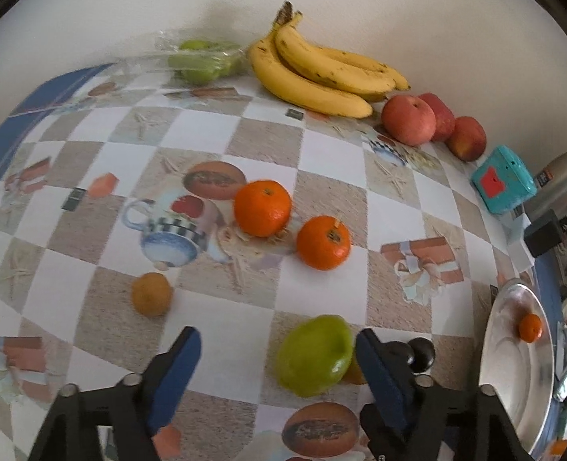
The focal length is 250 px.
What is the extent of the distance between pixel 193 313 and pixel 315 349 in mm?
79

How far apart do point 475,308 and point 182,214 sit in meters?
0.284

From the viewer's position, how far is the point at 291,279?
0.542 feet

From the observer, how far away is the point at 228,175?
200 mm

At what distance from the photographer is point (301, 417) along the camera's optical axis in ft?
0.389

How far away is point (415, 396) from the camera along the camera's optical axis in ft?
0.207

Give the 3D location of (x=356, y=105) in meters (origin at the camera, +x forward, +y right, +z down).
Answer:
(0.261, 0.088, -0.154)

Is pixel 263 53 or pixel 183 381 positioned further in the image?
pixel 263 53

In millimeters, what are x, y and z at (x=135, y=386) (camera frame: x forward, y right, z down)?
(58, -49, 50)

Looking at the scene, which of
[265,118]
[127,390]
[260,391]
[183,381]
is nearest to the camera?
[127,390]

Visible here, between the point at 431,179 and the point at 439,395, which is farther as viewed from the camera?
the point at 431,179

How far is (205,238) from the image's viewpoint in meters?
0.169

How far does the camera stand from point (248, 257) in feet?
0.549

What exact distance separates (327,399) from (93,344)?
16.0 centimetres

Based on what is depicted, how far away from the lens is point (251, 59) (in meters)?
0.256

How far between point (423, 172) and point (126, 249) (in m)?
0.319

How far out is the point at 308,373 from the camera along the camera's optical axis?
0.106 meters

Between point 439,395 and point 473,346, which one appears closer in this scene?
point 439,395

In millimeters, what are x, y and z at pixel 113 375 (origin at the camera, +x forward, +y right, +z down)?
(107, -108, 87)

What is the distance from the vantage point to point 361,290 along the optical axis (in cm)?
17.1

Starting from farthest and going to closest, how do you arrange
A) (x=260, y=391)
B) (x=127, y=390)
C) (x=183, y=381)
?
(x=260, y=391) → (x=183, y=381) → (x=127, y=390)

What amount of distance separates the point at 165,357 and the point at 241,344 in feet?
0.223

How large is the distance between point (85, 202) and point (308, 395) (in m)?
0.225
